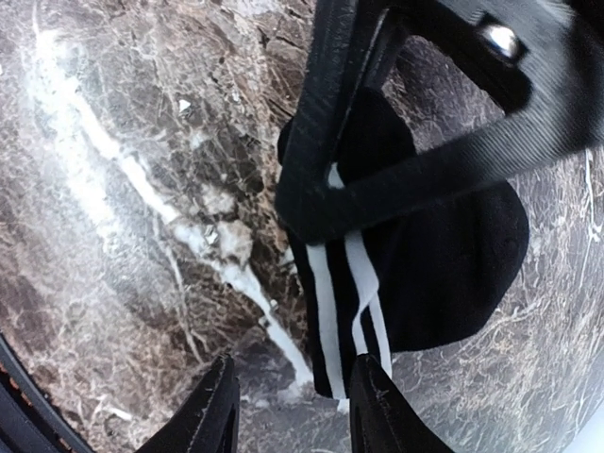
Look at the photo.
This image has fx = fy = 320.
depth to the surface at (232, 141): 3.8 inches.
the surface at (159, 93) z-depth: 3.4 inches.
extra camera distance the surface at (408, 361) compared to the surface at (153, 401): 1.2 inches.
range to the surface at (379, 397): 2.7 inches.
